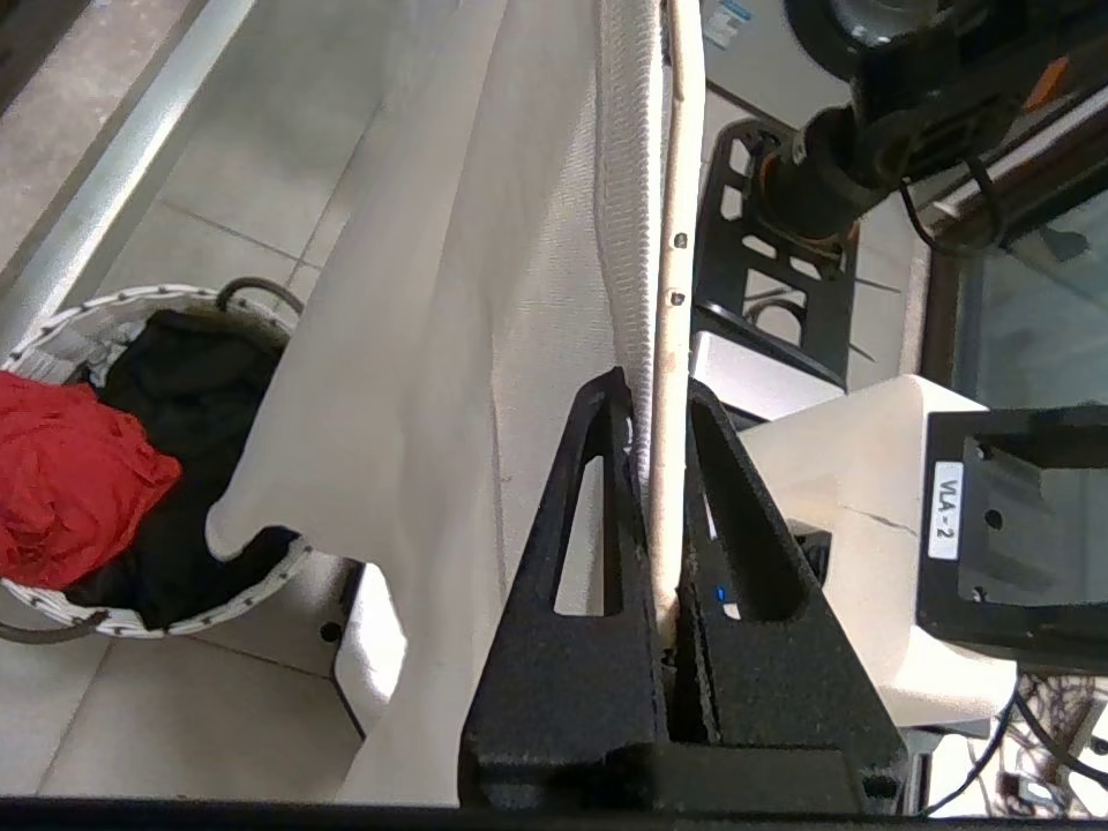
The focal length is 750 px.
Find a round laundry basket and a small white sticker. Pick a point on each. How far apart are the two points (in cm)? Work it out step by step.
Round laundry basket: at (91, 330), depth ≈ 84.2 cm
Small white sticker: at (942, 549), depth ≈ 28.7 cm
Difference across the image ≈ 70.5 cm
Depth difference = 84.2 - 28.7 = 55.5 cm
Straight-line distance = √(difference across the image² + depth difference²) = √(70.5² + 55.5²) = 89.7 cm
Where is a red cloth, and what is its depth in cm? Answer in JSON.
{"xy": [24, 436], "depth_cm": 75.0}
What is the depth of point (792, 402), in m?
0.591
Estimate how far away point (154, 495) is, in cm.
82.3
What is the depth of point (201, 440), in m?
0.866
